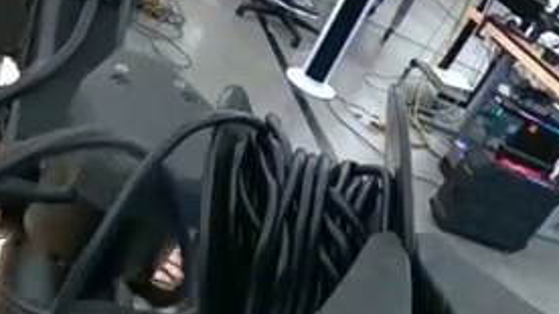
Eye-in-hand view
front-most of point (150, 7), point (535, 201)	point (535, 201)
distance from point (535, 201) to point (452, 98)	1.21 m
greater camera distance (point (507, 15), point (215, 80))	point (507, 15)
